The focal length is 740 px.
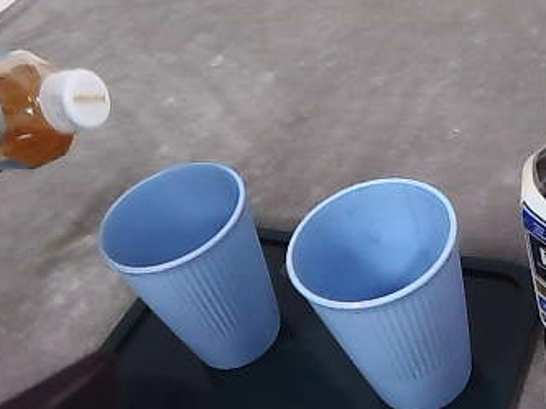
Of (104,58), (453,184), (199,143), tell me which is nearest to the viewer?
(453,184)

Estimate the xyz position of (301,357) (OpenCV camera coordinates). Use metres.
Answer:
(0.017, 0.088, 0.430)

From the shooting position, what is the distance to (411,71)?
60.4 centimetres

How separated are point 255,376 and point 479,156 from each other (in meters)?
0.214

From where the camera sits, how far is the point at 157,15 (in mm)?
840

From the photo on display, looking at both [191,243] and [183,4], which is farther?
[183,4]

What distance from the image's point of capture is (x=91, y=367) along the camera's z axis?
11.8cm

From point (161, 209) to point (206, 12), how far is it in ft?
1.414

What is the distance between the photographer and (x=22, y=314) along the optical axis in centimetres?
54.9

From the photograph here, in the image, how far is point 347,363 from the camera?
1.362 ft

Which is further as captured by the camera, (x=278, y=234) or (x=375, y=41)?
(x=375, y=41)

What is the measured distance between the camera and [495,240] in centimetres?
44.5

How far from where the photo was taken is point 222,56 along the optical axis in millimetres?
727

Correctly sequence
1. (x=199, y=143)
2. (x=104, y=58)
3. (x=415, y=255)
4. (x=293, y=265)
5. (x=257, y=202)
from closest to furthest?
(x=293, y=265) → (x=415, y=255) → (x=257, y=202) → (x=199, y=143) → (x=104, y=58)

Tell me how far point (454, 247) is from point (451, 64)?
314 mm

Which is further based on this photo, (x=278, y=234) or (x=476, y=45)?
(x=476, y=45)

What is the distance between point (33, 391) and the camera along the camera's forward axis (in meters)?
0.110

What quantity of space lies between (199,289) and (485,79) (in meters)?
0.303

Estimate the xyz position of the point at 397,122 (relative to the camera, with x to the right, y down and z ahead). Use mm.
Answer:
(95, -64, 563)

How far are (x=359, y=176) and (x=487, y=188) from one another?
97 mm

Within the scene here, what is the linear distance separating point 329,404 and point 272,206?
181mm

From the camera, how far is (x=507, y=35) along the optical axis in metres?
0.596

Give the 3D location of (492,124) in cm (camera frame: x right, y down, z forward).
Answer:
(15.9, -5.9, 52.4)
